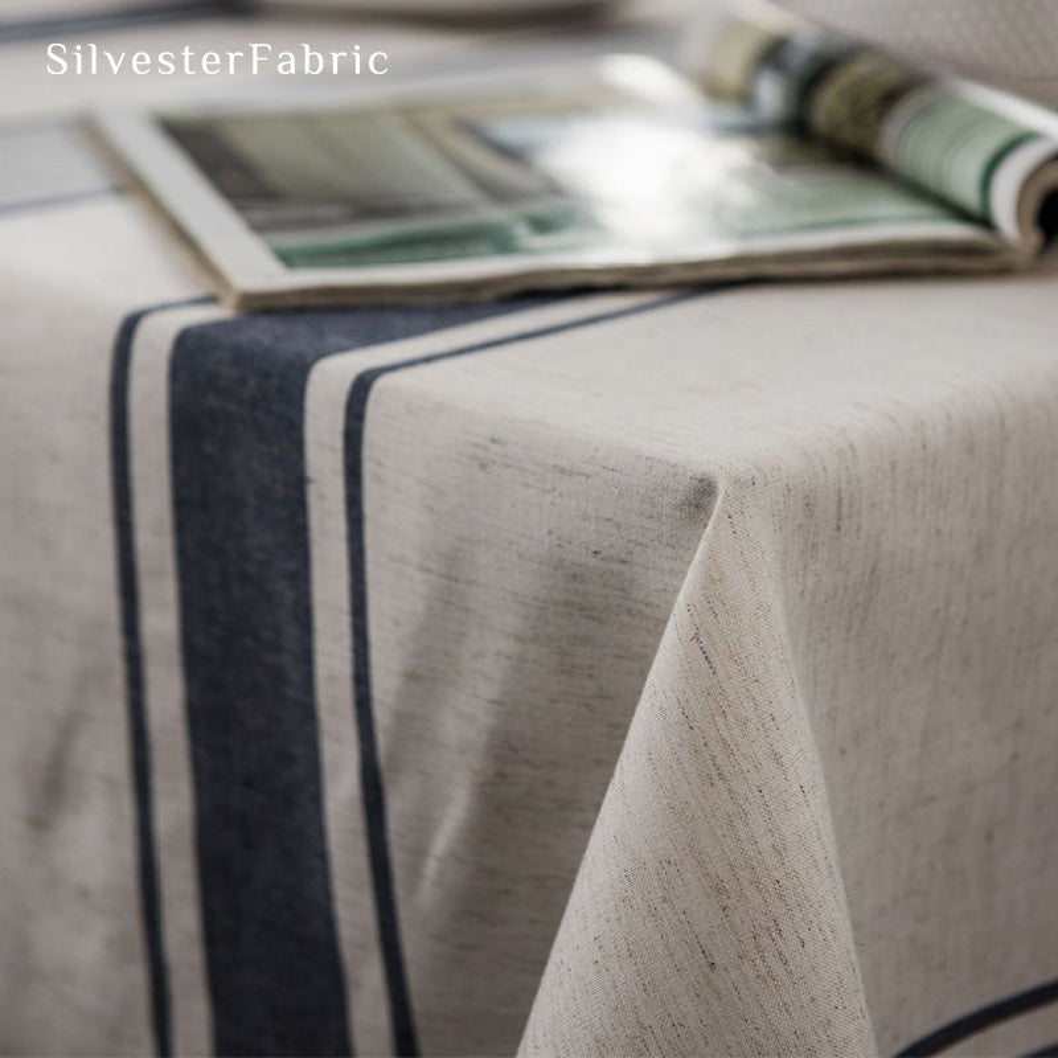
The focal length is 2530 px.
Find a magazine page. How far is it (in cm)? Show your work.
Location: (528, 188)
Edge pixels: (138, 175), (1011, 254)
Size in pixels = √((1011 − 138)² + (254 − 175)²) = 877 px
Real size ≈ 25.0 cm
Distance = focal length × real size ÷ size in pixels = 2530 × 25.0 ÷ 877 = 72.1 cm
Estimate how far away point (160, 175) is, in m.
0.737
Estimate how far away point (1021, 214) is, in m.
0.680
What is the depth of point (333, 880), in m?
0.633
